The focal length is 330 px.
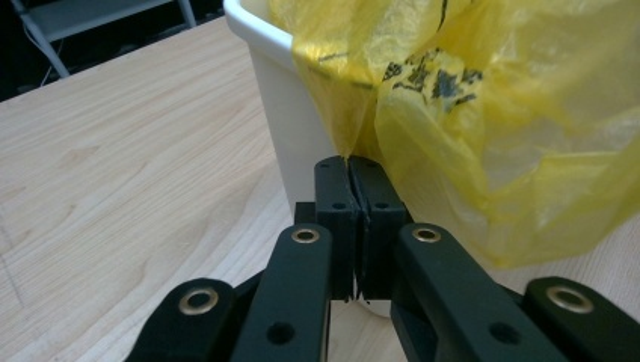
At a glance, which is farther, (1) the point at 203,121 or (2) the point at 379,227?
(1) the point at 203,121

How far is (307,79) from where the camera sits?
0.104 metres

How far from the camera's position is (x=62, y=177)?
28.9cm

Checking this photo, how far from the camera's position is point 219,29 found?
50.6 cm

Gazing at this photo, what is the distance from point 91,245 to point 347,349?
0.644ft

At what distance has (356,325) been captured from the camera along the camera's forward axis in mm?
189

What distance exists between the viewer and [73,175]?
28.9cm

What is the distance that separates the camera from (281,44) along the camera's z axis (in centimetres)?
10.7

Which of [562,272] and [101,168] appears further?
[101,168]

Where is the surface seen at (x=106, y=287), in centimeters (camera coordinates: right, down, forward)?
(-14.0, 7.0, 21.3)

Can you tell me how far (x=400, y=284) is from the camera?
78mm

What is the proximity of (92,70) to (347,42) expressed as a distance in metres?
0.469

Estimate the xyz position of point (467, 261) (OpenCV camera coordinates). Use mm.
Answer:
(30, 16, 66)

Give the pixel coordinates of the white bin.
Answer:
(283, 98)

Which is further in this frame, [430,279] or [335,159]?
[335,159]

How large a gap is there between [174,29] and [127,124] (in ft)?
6.929

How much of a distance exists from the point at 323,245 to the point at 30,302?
0.240m

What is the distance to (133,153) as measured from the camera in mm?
307
